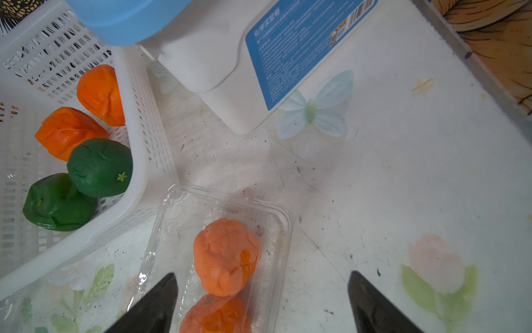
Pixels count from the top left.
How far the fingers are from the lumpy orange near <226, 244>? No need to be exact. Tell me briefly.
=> Around 8 centimeters, I'd say.
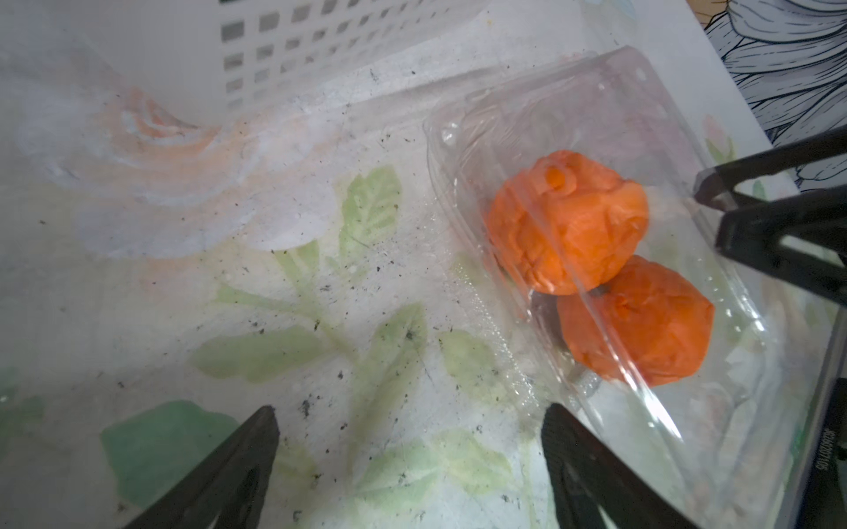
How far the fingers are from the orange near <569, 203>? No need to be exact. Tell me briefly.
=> Around 11 centimeters, I'd say.
